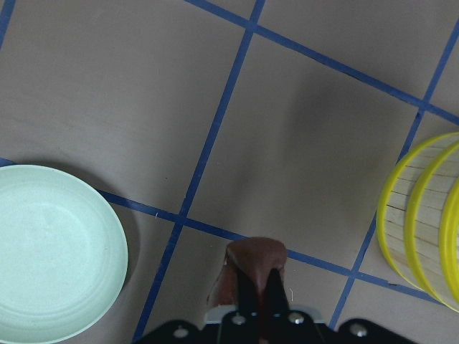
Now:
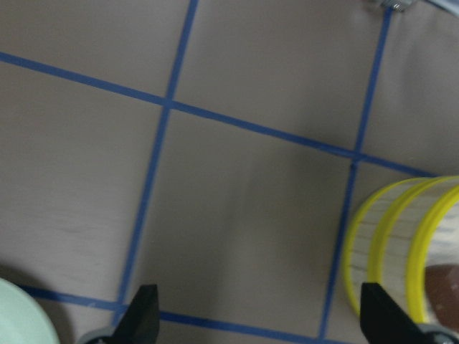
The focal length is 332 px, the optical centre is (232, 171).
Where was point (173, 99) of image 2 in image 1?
[257, 23]
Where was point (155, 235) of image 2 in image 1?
[222, 158]
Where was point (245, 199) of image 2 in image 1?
[310, 134]
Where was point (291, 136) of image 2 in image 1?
[365, 77]
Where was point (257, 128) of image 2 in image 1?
[333, 64]
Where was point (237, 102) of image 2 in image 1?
[318, 33]
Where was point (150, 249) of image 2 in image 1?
[216, 170]
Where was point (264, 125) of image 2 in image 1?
[340, 62]
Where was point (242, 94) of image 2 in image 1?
[323, 25]
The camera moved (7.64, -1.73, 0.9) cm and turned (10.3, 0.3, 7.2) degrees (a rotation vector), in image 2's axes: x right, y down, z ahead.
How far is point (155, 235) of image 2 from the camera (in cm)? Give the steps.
In image 1: (222, 158)
Lens distortion: small
Without the rotation = (222, 158) rotated by (-10.3, -0.3, -7.2) degrees = (222, 219)
Parallax in x = 222 - 155 = 67 px
Pixels from centre = 222 - 232 = -10 px
Depth = (focal length · move right - pixels from centre · move ahead) / parallax = (332 · 7.64 - (-10) · 0.9) / 67 = (2536.48 - (-9)) / 67 = 2545.48 / 67 = 38.0 cm
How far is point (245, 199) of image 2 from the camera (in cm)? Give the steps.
In image 1: (310, 134)
Lens distortion: small
Without the rotation = (310, 134) rotated by (-10.3, -0.3, -7.2) degrees = (306, 184)
Parallax in x = 306 - 245 = 61 px
Pixels from centre = 306 - 232 = 74 px
Depth = (focal length · move right - pixels from centre · move ahead) / parallax = (332 · 7.64 - 74 · 0.9) / 61 = (2536.48 - 66.6) / 61 = 2469.88 / 61 = 40.5 cm
